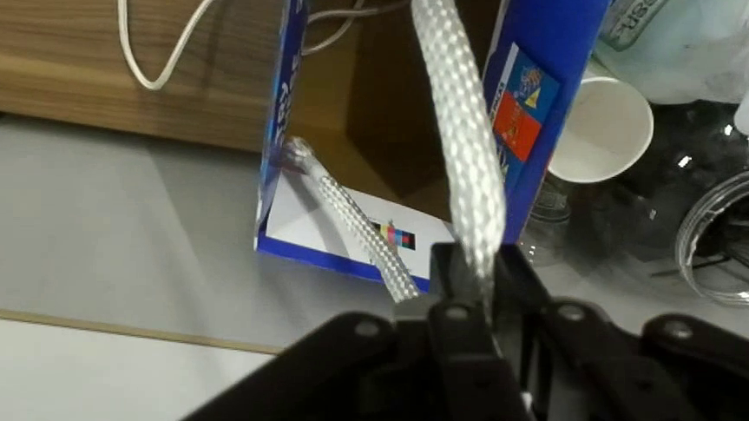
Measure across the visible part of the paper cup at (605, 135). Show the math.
Physical size ~ 8.7 cm
Endpoints: (587, 183), (626, 83)
Size in the image = sqrt((626 - 587)**2 + (183 - 83)**2) = 107 px
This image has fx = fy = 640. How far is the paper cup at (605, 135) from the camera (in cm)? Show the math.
Depth = focal length * physical size / size in the image = 640 * 8.7 / 107 = 52.0 cm
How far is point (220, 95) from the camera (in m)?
0.589
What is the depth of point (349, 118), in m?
0.595
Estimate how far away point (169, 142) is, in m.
0.640
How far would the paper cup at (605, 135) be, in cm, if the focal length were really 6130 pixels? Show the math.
Depth = focal length * physical size / size in the image = 6130 * 8.7 / 107 = 498.4 cm
